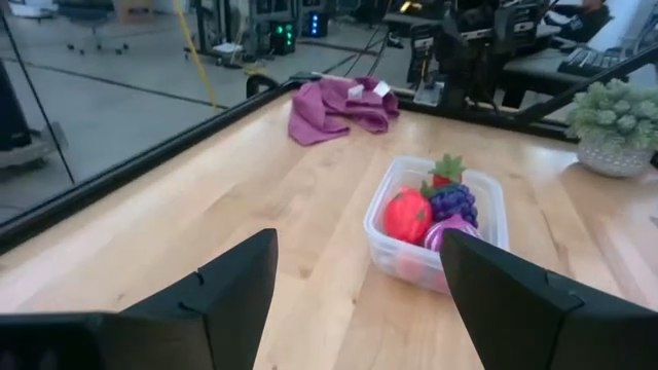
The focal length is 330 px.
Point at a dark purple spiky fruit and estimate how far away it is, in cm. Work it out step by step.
Pixel: (453, 199)
Opposite edges: (429, 200), (475, 206)
Span in pixels = sqrt((475 - 429)**2 + (206 - 200)**2) = 46 px
Real span ~ 4.6 cm
Distance from the camera = focal length * real span / span in pixels = 330 * 4.6 / 46 = 33.0 cm
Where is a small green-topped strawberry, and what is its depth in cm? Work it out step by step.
Pixel: (448, 169)
Opposite edges: (432, 174), (462, 165)
Span in pixels = sqrt((462 - 432)**2 + (174 - 165)**2) = 31 px
Real span ~ 3.2 cm
Distance from the camera = focal length * real span / span in pixels = 330 * 3.2 / 31 = 34.1 cm
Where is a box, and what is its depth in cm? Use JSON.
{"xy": [409, 262], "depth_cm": 27.8}
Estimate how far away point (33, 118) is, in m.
2.051
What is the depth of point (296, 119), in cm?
58.7
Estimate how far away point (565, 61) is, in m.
0.882
